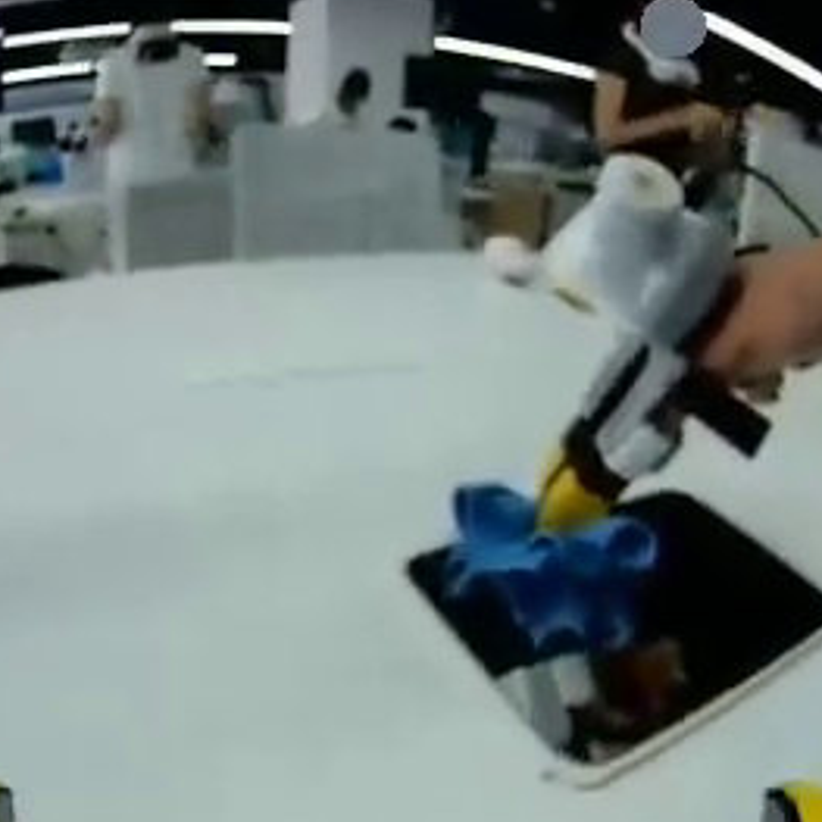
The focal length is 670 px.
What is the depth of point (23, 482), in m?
0.42
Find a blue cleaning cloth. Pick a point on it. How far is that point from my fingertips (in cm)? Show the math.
Where the fingertips would meet: pixel (355, 759), depth ≈ 12.4 cm
Blue cleaning cloth: pixel (567, 589), depth ≈ 31.6 cm
Forward = object depth - fingertip depth = 31.6 - 12.4 = 19.2 cm
Right of the fingertips ≈ 10.1 cm
Down from the fingertips ≈ -0.8 cm
Total distance = √(forward² + right² + down²) = √(19.2² + 10.1² + (-0.8)²) = 21.7 cm
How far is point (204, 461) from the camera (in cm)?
45.8
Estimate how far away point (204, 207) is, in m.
1.62
